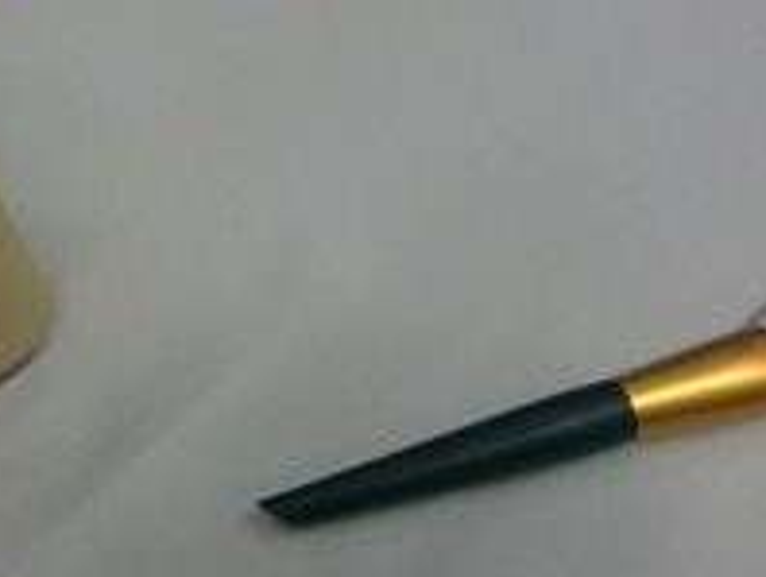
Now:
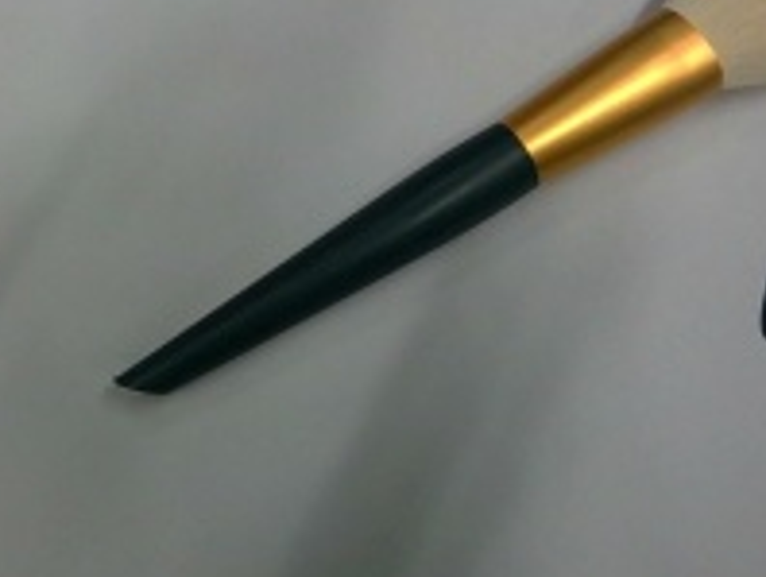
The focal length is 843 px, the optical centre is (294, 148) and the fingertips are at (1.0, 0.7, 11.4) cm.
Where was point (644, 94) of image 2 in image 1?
[733, 385]
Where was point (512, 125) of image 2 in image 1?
[622, 382]
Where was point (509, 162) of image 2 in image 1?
[615, 410]
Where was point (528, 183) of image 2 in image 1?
[627, 434]
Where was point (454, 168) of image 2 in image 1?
[570, 403]
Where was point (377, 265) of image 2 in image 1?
[491, 469]
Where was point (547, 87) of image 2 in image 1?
[654, 362]
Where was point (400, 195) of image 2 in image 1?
[523, 413]
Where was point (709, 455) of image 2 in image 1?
out of view
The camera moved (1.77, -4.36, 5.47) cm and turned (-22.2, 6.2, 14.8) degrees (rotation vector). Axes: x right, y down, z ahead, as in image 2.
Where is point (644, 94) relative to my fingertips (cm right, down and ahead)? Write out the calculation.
Match in image 1: (733, 385)
Lens distortion: small
Corrected for the turn = (733, 385) rotated by (22.2, -6.2, -14.8) degrees = (622, -50)
Parallax in y = -50 − 94 = -144 px
Pixels from centre = -50 − 148 = -198 px
Depth = (focal length × move down − pixels from centre × move ahead) ÷ parallax = (843 × (-4.36) − (-198) × 5.47) ÷ (-144) = (-3675.48 − (-1083.06)) ÷ (-144) = -2592.42 ÷ (-144) = 18.0 cm
Right of the camera = (x − centre x) × depth ÷ focal length = (644 − 294) × 18.0 ÷ 843 = 7.5 cm
Down from the camera = (y − centre y) × depth ÷ focal length = (94 − 148) × 18.0 ÷ 843 = -1.2 cm
Offset = (right, down, depth) − fingertips = (7.5, -1.2, 18.0) − (1.0, 0.7, 11.4) = (6.5, -1.9, 6.6) cm
Would closing now pinch that exact spot? no
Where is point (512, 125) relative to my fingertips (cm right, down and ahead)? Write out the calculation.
Match in image 1: (622, 382)
Lens distortion: small
Corrected for the turn = (622, 382) rotated by (22.2, -6.2, -14.8) degrees = (522, -25)
Parallax in y = -25 − 125 = -150 px
Pixels from centre = -25 − 148 = -173 px
Depth = (focal length × move down − pixels from centre × move ahead) ÷ parallax = (843 × (-4.36) − (-173) × 5.47) ÷ (-150) = (-3675.48 − (-946.31)) ÷ (-150) = -2729.17 ÷ (-150) = 18.2 cm
Right of the camera = (x − centre x) × depth ÷ focal length = (512 − 294) × 18.2 ÷ 843 = 4.7 cm
Down from the camera = (y − centre y) × depth ÷ focal length = (125 − 148) × 18.2 ÷ 843 = -0.5 cm
Offset = (right, down, depth) − fingertips = (4.7, -0.5, 18.2) − (1.0, 0.7, 11.4) = (3.7, -1.2, 6.8) cm
Would closing now pinch that exact spot? no
